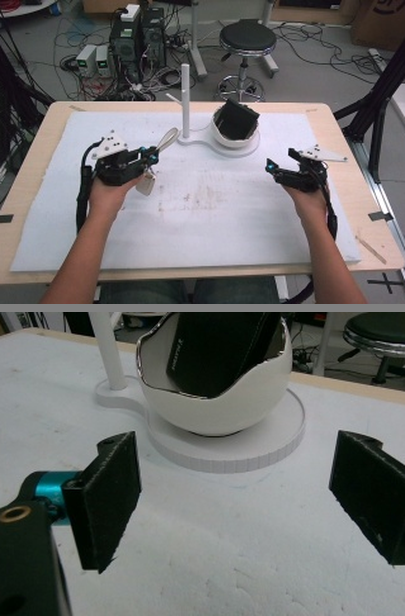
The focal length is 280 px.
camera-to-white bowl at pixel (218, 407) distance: 0.203 m.
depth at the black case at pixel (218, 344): 0.220 m.
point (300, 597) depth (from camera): 0.162 m.
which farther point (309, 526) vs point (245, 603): Point (309, 526).
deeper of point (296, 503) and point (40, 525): Point (296, 503).
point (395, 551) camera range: 0.076 m.
